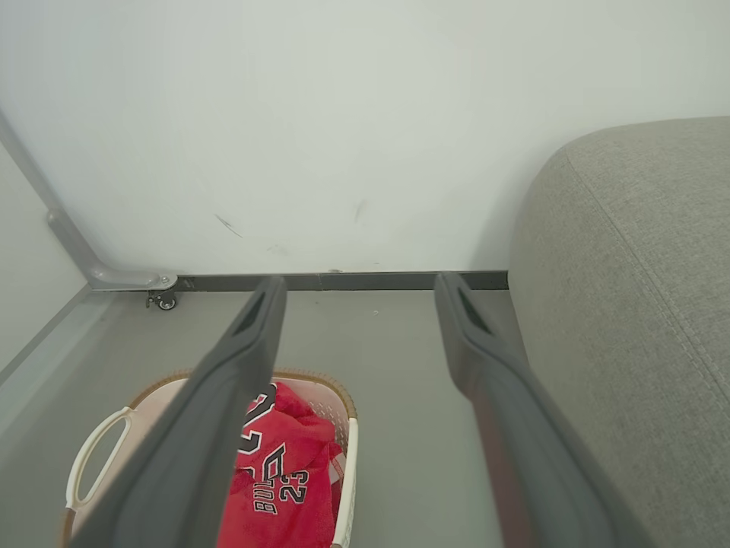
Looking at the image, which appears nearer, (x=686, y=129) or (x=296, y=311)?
(x=686, y=129)

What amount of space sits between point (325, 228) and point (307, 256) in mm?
80

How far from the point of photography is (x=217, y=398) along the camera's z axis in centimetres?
7.1

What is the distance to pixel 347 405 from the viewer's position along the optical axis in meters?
0.422

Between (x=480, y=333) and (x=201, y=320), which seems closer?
(x=480, y=333)

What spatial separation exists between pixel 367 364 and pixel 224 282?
375 mm

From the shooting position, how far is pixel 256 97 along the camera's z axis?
0.533 metres

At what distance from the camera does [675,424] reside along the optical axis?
8.92 inches

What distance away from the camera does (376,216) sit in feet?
2.135

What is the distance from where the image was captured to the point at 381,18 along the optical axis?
450mm

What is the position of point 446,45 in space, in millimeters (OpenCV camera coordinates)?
(100, -278, 461)

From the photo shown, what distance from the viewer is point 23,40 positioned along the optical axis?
0.509 meters

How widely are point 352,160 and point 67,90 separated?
0.468 meters

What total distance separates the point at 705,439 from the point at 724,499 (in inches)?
1.18

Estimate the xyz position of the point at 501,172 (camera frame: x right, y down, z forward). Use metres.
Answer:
(0.200, -0.149, 0.566)

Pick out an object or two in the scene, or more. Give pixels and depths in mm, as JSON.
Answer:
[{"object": "seat", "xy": [674, 304], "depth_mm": 254}, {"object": "clothing", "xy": [287, 479], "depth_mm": 427}]

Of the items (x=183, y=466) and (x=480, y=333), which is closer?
(x=183, y=466)

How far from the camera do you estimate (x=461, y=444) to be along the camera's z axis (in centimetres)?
53.0
